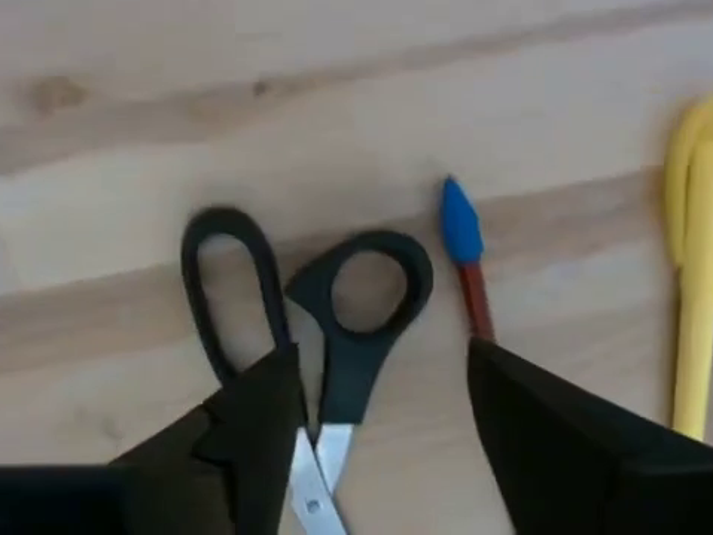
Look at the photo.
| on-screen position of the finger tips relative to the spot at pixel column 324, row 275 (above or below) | below |
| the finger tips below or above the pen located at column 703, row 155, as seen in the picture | below |
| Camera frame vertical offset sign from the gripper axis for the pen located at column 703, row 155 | up |
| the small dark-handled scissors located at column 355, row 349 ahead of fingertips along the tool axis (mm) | 49 |
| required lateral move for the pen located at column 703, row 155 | right |
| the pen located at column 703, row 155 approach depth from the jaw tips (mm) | 67 |
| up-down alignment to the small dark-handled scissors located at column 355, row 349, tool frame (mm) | 26 down |
